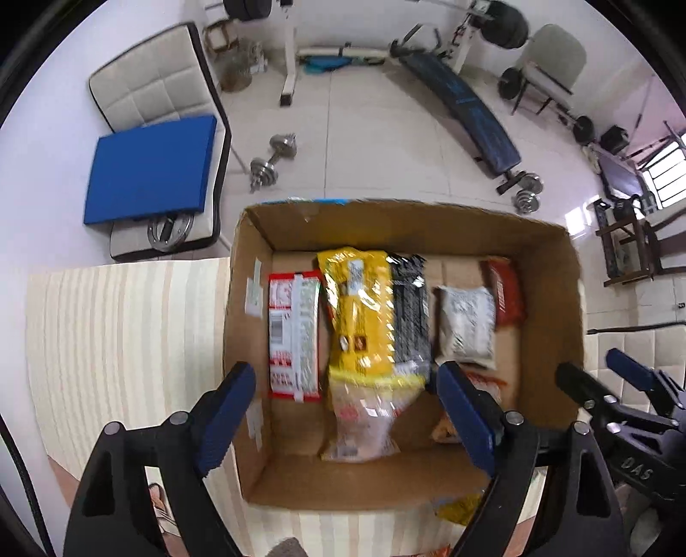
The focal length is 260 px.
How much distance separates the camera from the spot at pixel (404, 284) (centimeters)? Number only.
25.5

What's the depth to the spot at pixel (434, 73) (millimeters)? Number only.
995

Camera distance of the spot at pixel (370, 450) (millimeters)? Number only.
223

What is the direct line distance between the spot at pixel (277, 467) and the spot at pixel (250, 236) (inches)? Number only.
8.9

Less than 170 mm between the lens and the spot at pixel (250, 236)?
No

